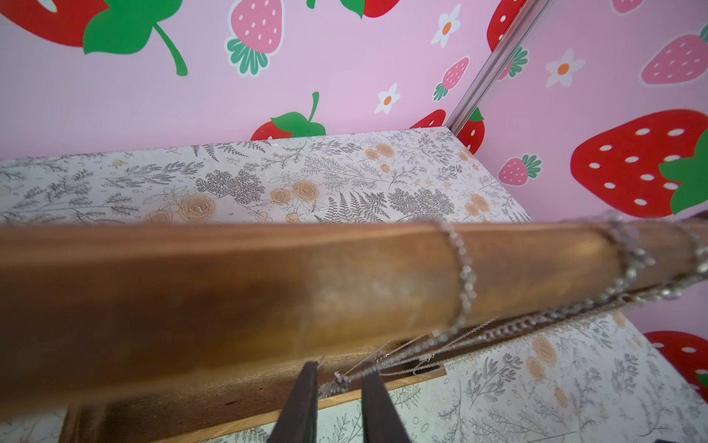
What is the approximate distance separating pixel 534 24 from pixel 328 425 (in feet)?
2.437

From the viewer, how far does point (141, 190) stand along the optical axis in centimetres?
29.6

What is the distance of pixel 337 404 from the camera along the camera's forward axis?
0.236m

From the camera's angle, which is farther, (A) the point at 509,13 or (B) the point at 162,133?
(A) the point at 509,13

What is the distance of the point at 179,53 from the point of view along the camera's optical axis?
0.945 ft

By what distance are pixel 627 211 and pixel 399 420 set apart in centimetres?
66.0

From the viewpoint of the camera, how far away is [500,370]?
307mm

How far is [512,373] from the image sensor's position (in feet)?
1.016

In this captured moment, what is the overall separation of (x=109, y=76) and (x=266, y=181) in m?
0.192

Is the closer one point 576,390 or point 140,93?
point 140,93

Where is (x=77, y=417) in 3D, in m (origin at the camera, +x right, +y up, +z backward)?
(-0.173, -0.113, -0.159)

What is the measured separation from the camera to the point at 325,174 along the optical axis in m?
0.401

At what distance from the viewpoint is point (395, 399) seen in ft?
0.833

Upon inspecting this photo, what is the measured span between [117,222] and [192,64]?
7.61 inches

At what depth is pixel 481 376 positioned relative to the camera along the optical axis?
295 mm

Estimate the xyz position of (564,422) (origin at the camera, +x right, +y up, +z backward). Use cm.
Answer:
(26.4, -21.6, -29.6)

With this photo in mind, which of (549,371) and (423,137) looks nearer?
(549,371)

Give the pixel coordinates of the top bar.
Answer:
[268, 287]
